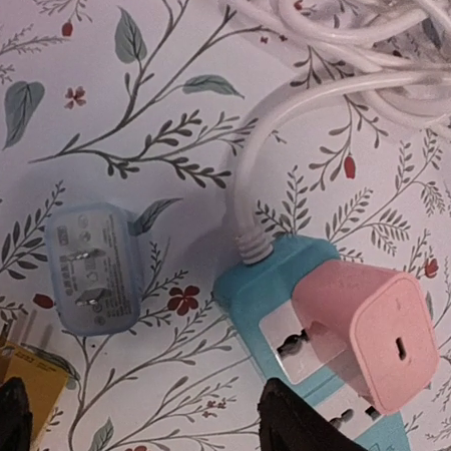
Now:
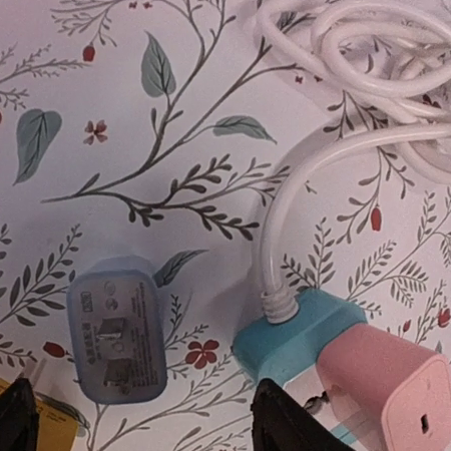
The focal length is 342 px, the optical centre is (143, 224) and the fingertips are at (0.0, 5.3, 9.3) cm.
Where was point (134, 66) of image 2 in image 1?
[108, 37]
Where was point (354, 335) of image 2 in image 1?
[327, 270]
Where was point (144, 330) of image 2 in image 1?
[115, 259]
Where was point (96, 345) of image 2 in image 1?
[73, 276]
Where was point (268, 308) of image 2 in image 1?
[242, 249]
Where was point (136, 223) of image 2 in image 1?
[115, 177]
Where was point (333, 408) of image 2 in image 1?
[314, 348]
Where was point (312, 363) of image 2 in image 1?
[287, 298]
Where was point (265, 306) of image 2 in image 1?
[239, 247]
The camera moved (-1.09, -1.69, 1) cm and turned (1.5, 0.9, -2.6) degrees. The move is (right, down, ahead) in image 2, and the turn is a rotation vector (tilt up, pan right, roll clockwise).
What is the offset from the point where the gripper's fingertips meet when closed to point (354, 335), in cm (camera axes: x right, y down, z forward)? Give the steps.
Same point in image 1: (327, 270)
Lens distortion: too large to triangulate
Depth ≈ 9.8 cm
Right of the camera ≈ 7.3 cm
Down from the camera ≈ 3.8 cm
From the fingertips = (right, down, depth) - fingertips = (7.3, 3.8, 9.8) - (0.0, 5.3, 9.3) = (7.3, -1.5, 0.5) cm
Between the fingers? no
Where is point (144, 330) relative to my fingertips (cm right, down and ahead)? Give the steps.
Same point in image 1: (115, 259)
Lens distortion: small
With the camera's turn undone = (115, 259) rotated by (-1.5, -0.9, 2.6) degrees = (108, 267)
Parallax in y = 267 - 330 = -63 px
Pixels from centre = 267 - 224 = 43 px
Depth = (focal length × move down - pixels from centre × move ahead) / parallax = (342 × (-1.69) - 43 × 1) / (-63) = (-577.98 - 43) / (-63) = -620.98 / (-63) = 9.9 cm
Right of the camera = (x - centre x) × depth / focal length = (144 - 143) × 9.9 / 342 = 0.0 cm
Down from the camera = (y - centre y) × depth / focal length = (330 - 224) × 9.9 / 342 = 3.1 cm
From the fingertips = (right, down, depth) - fingertips = (0.0, 3.1, 9.9) - (0.0, 5.3, 9.3) = (0.0, -2.2, 0.6) cm
Between the fingers? maybe
